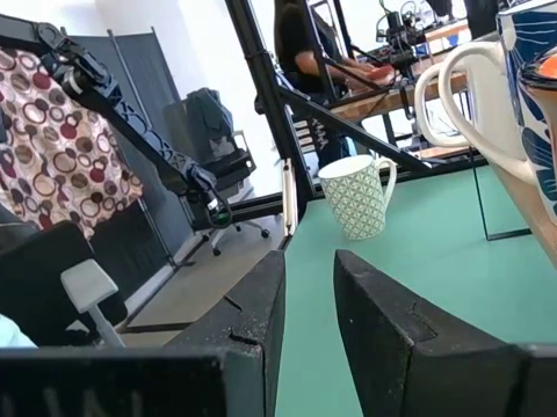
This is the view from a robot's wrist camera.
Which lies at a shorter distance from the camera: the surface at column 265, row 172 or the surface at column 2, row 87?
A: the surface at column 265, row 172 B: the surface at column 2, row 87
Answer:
B: the surface at column 2, row 87
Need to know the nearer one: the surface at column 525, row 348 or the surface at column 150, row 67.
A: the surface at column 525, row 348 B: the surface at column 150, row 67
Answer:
A: the surface at column 525, row 348
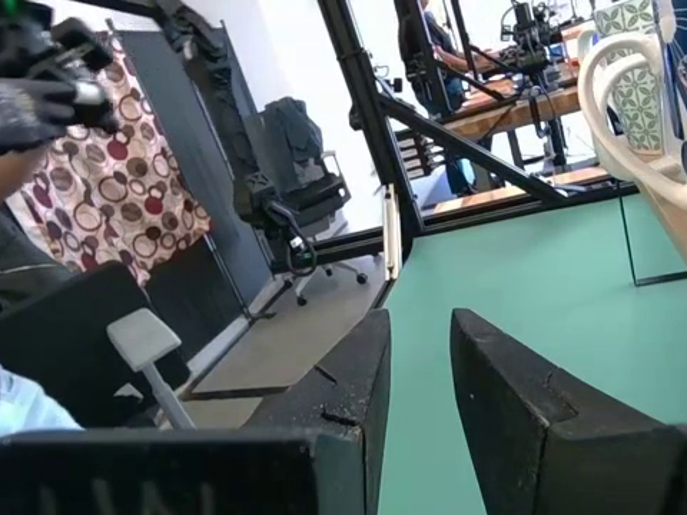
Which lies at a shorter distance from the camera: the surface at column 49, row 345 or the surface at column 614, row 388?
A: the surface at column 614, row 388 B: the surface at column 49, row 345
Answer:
A: the surface at column 614, row 388
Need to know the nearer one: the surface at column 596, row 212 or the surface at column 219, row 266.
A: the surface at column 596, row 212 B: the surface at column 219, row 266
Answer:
A: the surface at column 596, row 212
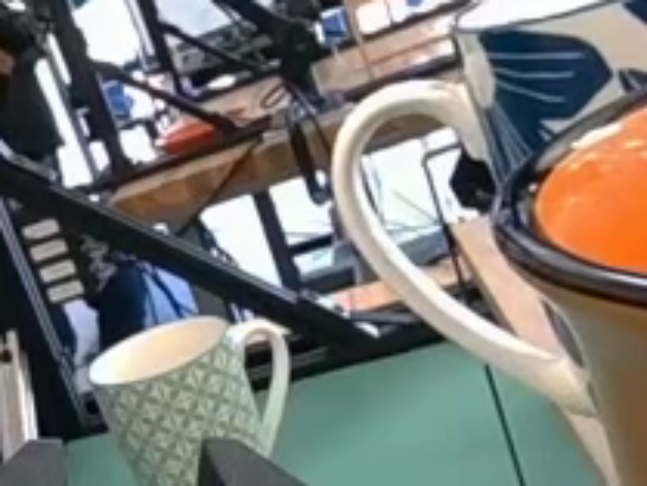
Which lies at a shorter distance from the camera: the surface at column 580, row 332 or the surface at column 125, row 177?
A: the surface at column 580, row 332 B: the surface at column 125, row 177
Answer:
A: the surface at column 580, row 332
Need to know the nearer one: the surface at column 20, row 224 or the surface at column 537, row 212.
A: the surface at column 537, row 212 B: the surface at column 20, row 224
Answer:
A: the surface at column 537, row 212
